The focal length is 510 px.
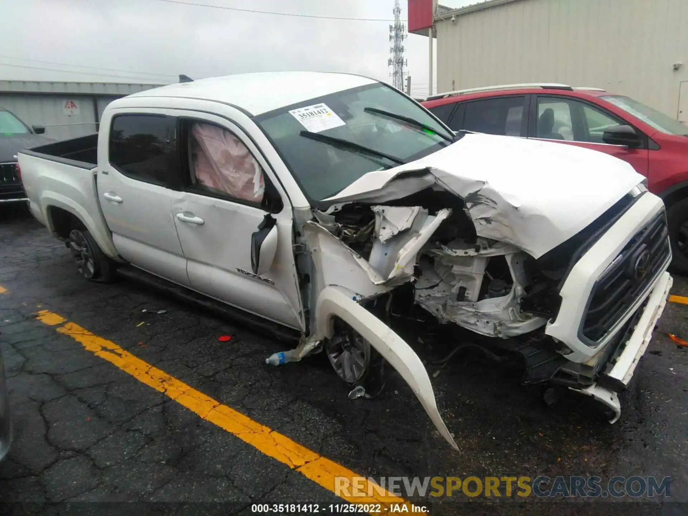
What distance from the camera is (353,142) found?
3.32m

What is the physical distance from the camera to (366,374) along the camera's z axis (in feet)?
9.74

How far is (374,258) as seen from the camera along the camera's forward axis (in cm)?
270

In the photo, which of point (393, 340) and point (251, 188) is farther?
point (251, 188)

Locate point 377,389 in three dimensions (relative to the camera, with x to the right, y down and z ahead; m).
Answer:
(0.20, 0.78, 3.01)

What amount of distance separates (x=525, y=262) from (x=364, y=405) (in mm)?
1233

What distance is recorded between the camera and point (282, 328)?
3375mm

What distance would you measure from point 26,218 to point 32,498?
753 cm

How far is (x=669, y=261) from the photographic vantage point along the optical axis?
10.3ft

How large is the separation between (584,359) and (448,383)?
3.21 ft

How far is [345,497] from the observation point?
7.64 ft

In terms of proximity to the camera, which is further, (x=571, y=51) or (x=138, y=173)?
(x=571, y=51)

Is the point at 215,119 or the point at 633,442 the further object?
the point at 215,119

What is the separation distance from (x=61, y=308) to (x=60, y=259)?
1.78 meters

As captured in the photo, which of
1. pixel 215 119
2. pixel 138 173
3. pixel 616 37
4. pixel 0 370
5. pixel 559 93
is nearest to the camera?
pixel 0 370

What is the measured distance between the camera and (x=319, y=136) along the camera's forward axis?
10.7ft

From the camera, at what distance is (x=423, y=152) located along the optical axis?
346 centimetres

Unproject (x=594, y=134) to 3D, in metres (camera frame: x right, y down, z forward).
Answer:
(2.43, -1.20, 4.93)

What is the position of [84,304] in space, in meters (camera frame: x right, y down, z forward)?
(-2.42, 0.44, 4.73)

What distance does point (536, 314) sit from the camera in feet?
8.05

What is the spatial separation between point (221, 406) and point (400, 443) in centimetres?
112

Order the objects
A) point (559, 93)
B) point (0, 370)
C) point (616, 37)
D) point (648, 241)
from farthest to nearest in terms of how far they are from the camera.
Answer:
point (616, 37), point (559, 93), point (648, 241), point (0, 370)

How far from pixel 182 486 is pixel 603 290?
7.16 feet
